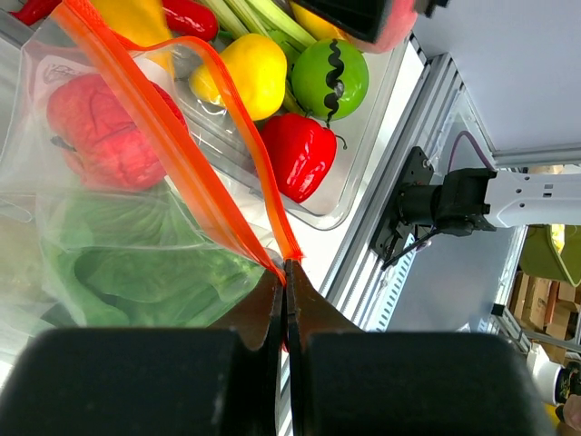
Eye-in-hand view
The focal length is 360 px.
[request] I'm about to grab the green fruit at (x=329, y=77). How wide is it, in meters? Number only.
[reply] 0.078
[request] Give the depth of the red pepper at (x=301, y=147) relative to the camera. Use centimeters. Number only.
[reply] 35.0
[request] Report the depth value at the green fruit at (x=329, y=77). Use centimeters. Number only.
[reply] 35.3
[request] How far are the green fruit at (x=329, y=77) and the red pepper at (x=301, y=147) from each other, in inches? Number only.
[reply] 3.0
